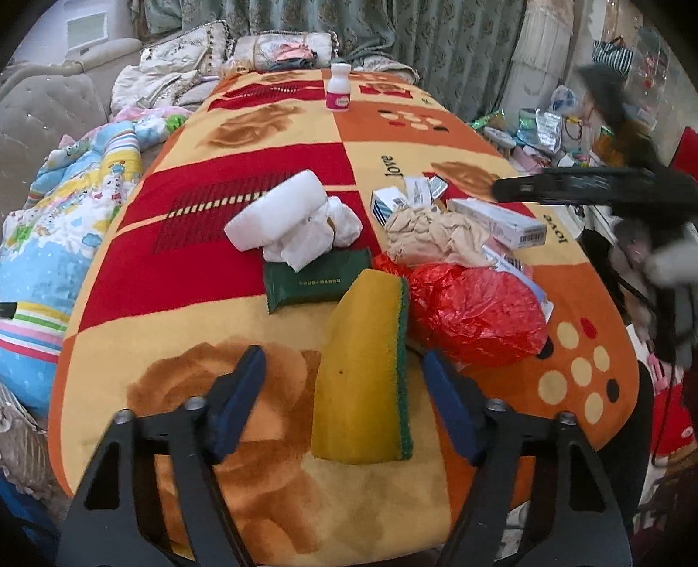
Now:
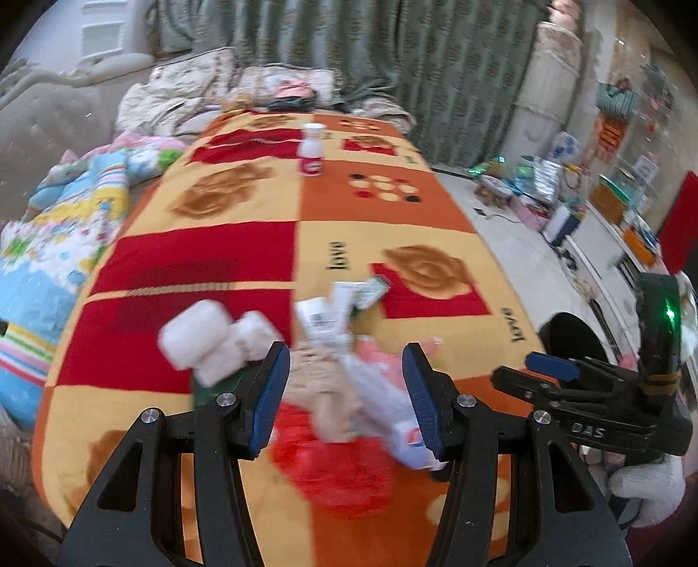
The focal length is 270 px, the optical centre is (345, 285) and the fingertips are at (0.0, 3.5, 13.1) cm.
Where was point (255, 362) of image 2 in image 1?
[341, 247]
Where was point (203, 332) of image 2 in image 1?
[297, 198]
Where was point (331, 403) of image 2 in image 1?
[463, 234]
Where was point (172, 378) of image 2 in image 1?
[238, 281]
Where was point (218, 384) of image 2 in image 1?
[305, 267]
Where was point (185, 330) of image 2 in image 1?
[276, 194]
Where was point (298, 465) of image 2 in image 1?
[450, 307]
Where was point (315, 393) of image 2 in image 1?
[444, 227]
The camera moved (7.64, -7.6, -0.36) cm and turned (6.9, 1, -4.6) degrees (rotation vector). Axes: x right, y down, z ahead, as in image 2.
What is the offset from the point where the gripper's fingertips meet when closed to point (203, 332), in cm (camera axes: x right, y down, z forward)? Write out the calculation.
Match in image 1: (297, 198)
Lens distortion: too large to triangulate
Estimated depth ≈ 18.1 cm
Right of the camera ≈ -10.8 cm
Down from the camera ≈ 3.6 cm
Offset = (right, down, depth) − fingertips = (-10.8, 3.6, 18.1) − (0.0, 3.5, 13.1) = (-10.8, 0.1, 5.0) cm
Between the fingers? no
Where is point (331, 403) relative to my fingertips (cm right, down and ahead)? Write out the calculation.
Match in image 1: (463, 234)
Lens distortion: too large to triangulate
Estimated depth ≈ 14.9 cm
Right of the camera ≈ -0.9 cm
Down from the camera ≈ 7.0 cm
Offset = (right, down, depth) − fingertips = (-0.9, 7.0, 14.9) − (0.0, 3.5, 13.1) = (-0.9, 3.5, 1.8) cm
Between the fingers? no
